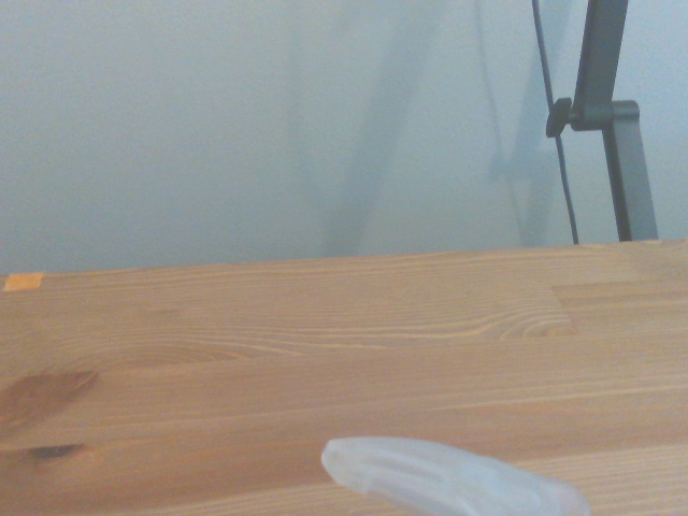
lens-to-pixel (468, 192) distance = 798 mm
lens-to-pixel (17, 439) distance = 322 mm
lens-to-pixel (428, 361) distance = 375 mm
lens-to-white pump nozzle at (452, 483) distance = 315 mm
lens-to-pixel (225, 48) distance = 654 mm
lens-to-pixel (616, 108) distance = 569 mm
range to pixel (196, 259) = 800 mm
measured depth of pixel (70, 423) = 331 mm
